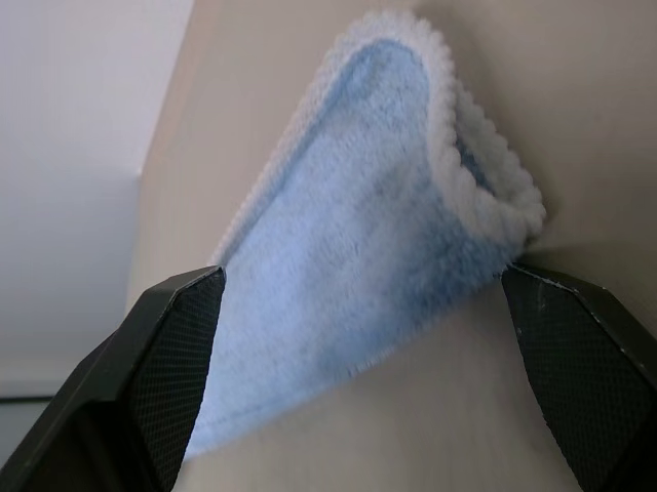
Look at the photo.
| the spot at [123, 386] distance from viewpoint (centimeters) | 5.5 |
| distance from camera to the spot at [397, 443] (centimeters) | 10.5 |
| camera-nearest of the spot at [263, 227] and the spot at [508, 78] | spot at [508, 78] |
| more distant of the spot at [646, 160] / the spot at [392, 134] | spot at [392, 134] |
| range to the spot at [611, 172] (centimeters) | 7.4 |
| Euclidean distance the spot at [263, 227] to the spot at [508, 78] (centimeters) | 11.1 |
